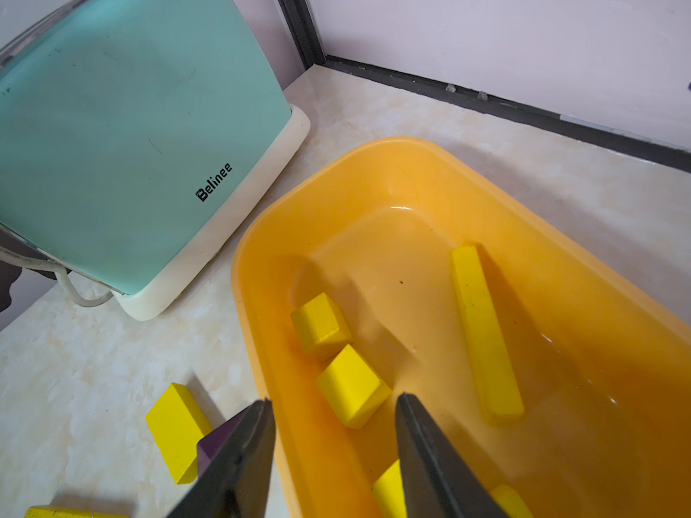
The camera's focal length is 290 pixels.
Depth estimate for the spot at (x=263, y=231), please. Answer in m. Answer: 0.217
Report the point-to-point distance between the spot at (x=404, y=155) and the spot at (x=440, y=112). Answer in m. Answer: 0.131
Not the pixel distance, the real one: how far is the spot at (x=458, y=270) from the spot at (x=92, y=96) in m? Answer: 0.266
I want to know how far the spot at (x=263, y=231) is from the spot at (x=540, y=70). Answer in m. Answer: 0.285
